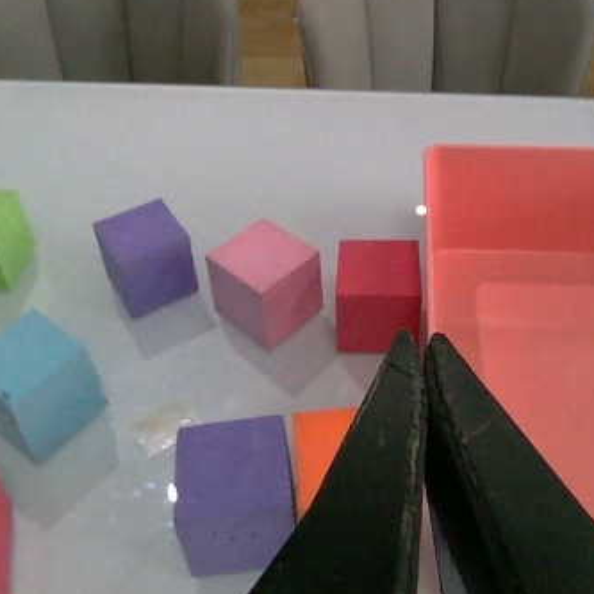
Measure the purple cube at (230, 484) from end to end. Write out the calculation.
Actual size: about 8.1 cm
Opposite edges: (224, 422), (240, 571)
Apparent size = sqrt((240 - 224)^2 + (571 - 422)^2) = 150 px
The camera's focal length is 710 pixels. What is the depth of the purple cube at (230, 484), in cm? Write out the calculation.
Depth = focal length * actual size / apparent size = 710 * 8.1 / 150 = 38.3 cm
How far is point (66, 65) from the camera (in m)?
1.205
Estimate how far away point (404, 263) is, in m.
0.512
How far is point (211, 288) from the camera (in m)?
0.542
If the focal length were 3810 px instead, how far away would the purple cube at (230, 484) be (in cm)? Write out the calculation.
Depth = focal length * actual size / apparent size = 3810 * 8.1 / 150 = 205.7 cm
